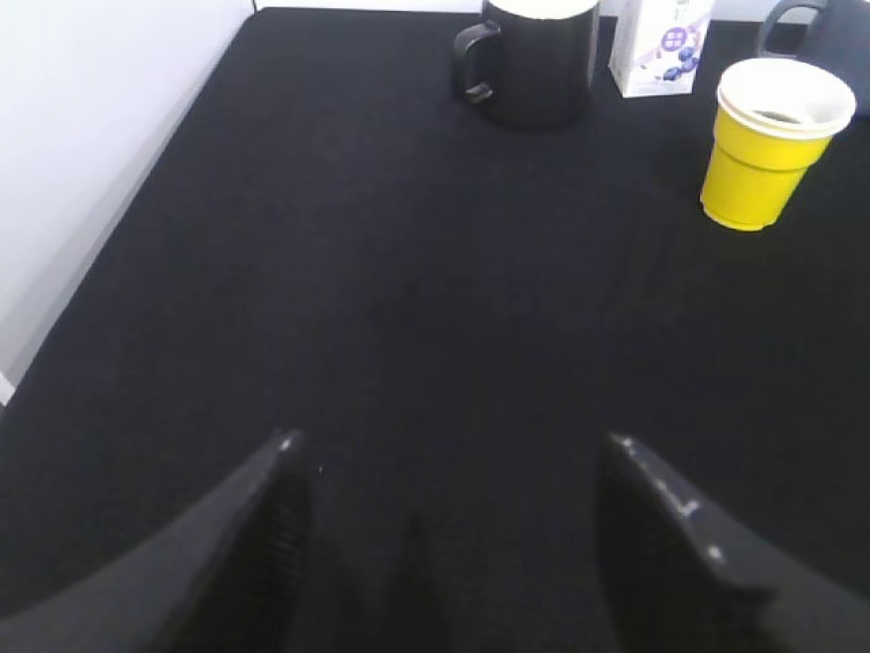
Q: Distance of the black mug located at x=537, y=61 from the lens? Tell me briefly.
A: I'd estimate 46.8 cm.
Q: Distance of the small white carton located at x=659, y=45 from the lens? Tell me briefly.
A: I'd estimate 50.2 cm.
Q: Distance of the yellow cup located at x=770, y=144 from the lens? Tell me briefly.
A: I'd estimate 37.1 cm.
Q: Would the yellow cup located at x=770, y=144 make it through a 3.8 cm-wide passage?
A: No.
